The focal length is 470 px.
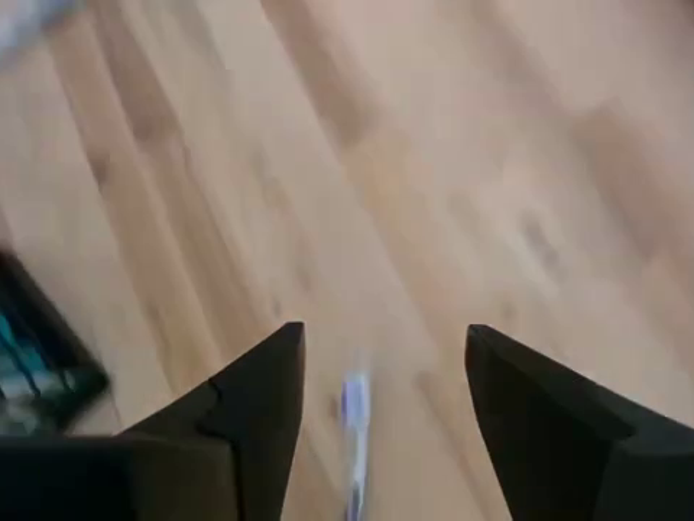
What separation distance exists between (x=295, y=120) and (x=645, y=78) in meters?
0.21

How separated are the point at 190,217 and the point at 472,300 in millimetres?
201

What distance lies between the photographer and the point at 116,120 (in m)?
0.36

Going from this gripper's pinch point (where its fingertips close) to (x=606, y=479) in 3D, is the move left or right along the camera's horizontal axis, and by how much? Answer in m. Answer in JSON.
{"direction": "right", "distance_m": 0.023}

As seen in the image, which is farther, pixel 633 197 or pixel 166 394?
pixel 166 394

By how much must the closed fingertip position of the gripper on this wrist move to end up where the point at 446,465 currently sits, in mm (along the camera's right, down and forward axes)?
(48, 99, 160)

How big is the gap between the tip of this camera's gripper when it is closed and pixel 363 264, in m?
0.19

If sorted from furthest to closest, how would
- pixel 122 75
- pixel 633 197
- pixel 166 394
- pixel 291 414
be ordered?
pixel 122 75 > pixel 166 394 > pixel 633 197 > pixel 291 414

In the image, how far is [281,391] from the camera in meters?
0.08

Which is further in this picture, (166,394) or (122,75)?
(122,75)

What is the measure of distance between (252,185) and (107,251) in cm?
12.3

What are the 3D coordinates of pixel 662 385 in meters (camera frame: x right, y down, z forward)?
(0.168, 0.066, 0.248)

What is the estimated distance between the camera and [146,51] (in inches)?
14.22

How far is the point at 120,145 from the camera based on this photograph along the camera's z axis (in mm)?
356

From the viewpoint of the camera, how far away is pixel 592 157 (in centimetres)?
27.2

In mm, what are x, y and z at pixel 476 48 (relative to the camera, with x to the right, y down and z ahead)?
(82, -135, 298)

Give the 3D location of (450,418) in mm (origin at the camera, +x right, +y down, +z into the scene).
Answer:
(60, 92, 272)

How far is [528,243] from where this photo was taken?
274 mm

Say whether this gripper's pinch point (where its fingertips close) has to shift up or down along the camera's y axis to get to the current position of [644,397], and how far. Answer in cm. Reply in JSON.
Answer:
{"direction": "down", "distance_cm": 5.4}

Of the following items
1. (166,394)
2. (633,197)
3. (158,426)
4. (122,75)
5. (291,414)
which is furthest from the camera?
(122,75)

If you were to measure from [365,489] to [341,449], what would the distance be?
1.04 inches

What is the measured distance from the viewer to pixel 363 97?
0.31 meters

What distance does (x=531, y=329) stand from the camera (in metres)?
0.27

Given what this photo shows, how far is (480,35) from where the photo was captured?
29.8cm

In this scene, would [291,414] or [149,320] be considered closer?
[291,414]

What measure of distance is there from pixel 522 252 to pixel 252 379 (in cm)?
23.3

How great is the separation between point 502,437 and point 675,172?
0.25 meters
